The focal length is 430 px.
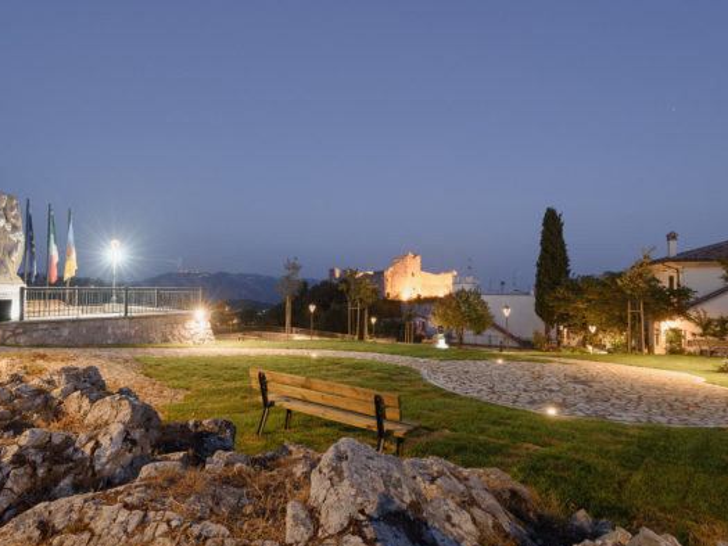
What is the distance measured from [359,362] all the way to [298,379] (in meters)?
7.22

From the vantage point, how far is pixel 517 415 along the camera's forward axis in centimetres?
712

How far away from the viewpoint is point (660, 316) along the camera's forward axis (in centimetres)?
2324

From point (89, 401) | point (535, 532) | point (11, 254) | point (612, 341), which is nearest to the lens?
point (535, 532)

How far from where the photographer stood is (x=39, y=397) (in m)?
4.98

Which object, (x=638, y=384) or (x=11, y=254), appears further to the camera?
(x=11, y=254)

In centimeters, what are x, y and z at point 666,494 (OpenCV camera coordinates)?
(290, 214, 430)

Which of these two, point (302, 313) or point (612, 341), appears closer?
point (612, 341)

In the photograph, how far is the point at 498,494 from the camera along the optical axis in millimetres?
3544

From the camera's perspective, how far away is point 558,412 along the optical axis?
7.63 meters

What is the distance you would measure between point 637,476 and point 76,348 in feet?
45.9

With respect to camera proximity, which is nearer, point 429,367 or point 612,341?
point 429,367

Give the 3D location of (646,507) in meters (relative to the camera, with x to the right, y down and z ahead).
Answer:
(2.54, 2.13, 4.01)

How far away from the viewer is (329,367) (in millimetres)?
11600

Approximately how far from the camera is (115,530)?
8.48 feet

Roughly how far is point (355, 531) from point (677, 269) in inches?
1345

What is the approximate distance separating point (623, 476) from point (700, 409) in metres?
4.89

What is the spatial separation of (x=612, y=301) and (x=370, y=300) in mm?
23836

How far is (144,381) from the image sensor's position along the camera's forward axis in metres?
8.56

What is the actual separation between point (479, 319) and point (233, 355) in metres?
31.1

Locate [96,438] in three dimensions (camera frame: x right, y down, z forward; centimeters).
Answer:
(-248, 153, 380)

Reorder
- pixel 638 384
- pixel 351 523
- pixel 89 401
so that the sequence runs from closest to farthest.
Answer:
pixel 351 523
pixel 89 401
pixel 638 384

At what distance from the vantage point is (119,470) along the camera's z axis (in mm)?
3637
